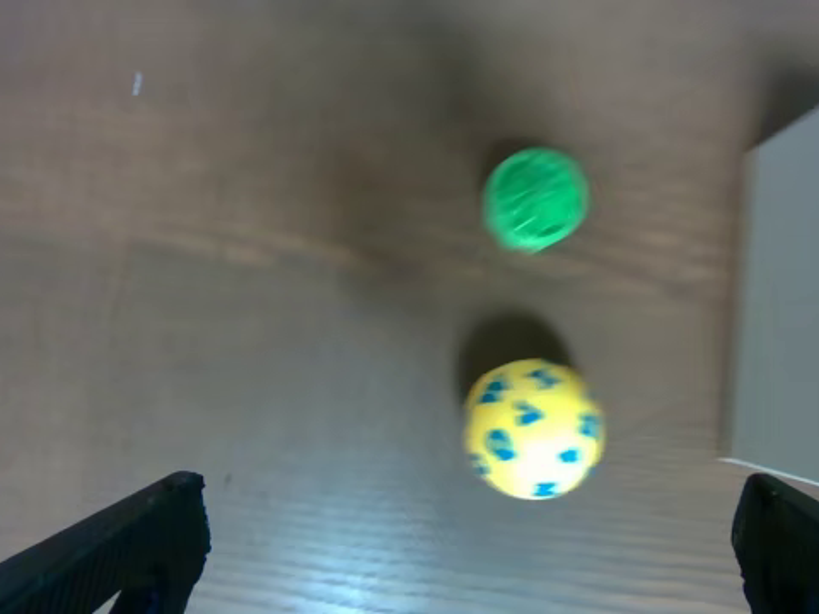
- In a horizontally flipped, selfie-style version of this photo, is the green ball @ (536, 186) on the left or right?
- Left
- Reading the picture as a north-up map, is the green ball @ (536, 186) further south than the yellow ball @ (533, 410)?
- No
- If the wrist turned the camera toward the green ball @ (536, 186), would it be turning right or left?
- Right
